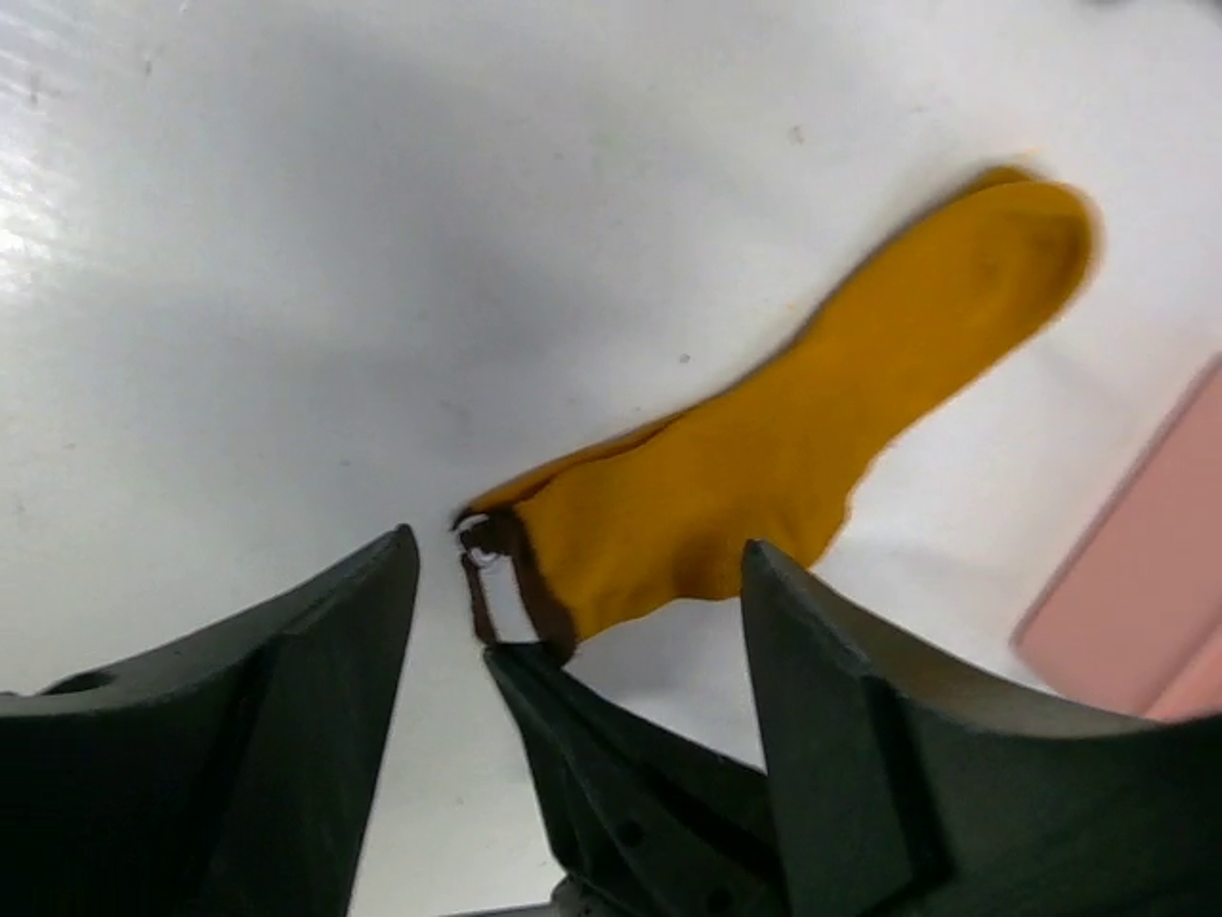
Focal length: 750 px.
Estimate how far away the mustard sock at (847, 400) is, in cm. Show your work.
Actual size ≈ 27.1 cm
Opposite edges: (481, 635), (1091, 245)
Size in the image = sqrt((1091 - 481)^2 + (635 - 245)^2) = 724 px
Distance = focal length * actual size / size in the image = 750 * 27.1 / 724 = 28.1 cm
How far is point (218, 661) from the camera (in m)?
0.08
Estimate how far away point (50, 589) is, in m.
0.19
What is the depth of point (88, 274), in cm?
16.4
